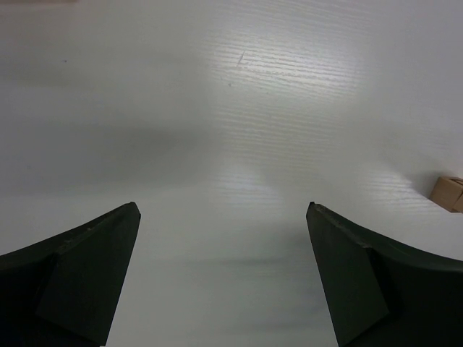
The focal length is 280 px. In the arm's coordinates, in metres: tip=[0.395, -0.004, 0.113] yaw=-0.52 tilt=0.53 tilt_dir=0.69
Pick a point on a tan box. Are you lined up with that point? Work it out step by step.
Tan box: at (447, 191)
Going straight down, the gripper lands at: (200, 151)
Gap right in the picture ≈ 0.264 m
Gap up in the picture ≈ -0.060 m
Picture right, in the arm's axes = (cos(yaw), sin(yaw)) = (cos(-0.52), sin(-0.52)) = (0.868, -0.497)
Picture up, in the arm's axes = (-sin(yaw), cos(yaw)) = (0.497, 0.868)
Move = gap right × picture right + gap up × picture up = 0.264 × (0.868, -0.497) + (-0.060) × (0.497, 0.868) = (0.199, -0.183) m
Goal = tip + move = (0.395, -0.004) + (0.199, -0.183) = (0.594, -0.187) m
Distance to move = √(0.199² + (-0.183)²) = 0.270 m
Lined up (within 0.02 m)? 0.270 ≥ 0.02, so no
